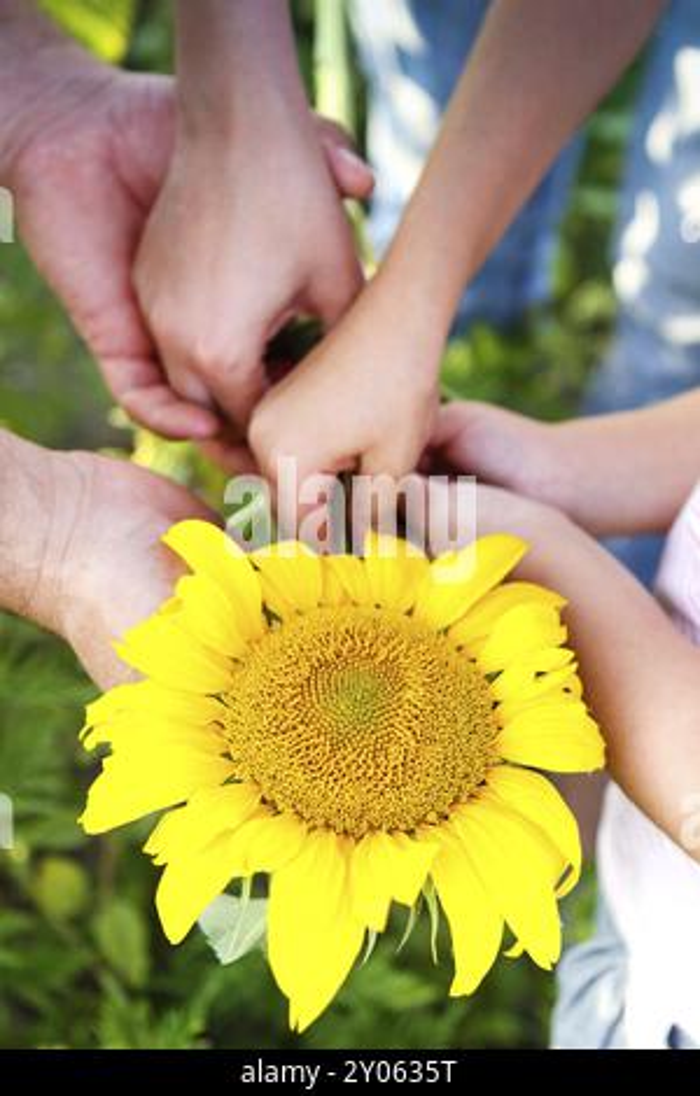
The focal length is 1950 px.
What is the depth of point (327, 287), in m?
0.703
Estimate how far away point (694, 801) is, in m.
0.581
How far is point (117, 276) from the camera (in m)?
0.756
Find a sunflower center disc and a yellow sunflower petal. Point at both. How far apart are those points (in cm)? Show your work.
Sunflower center disc: pixel (360, 721), depth ≈ 54.8 cm
Yellow sunflower petal: pixel (313, 926), depth ≈ 50.9 cm
Difference in the image plane ≈ 5.2 cm
Depth difference = 54.8 − 50.9 = 3.9 cm
Total distance = √(difference in the image plane² + depth difference²) = √(5.2² + 3.9²) = 6.5 cm
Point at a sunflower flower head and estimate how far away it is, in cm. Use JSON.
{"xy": [353, 749], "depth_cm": 54.3}
